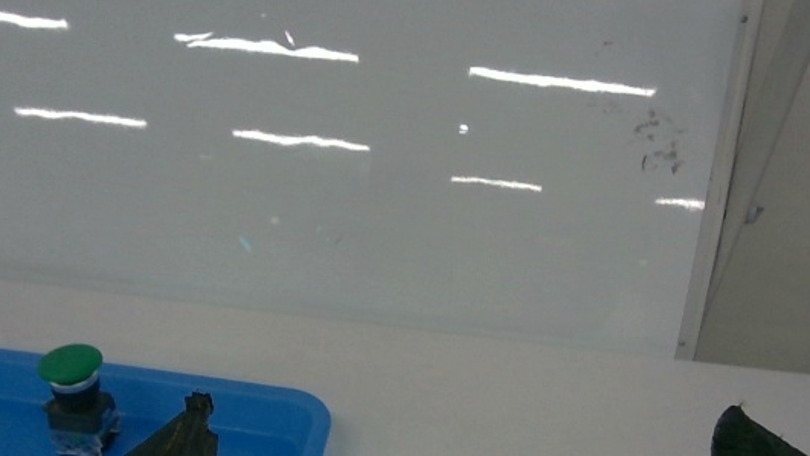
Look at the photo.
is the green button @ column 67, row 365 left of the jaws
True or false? True
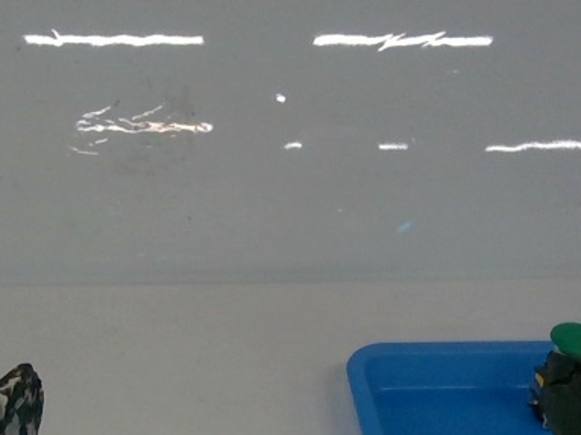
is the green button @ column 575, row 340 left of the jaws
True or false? False
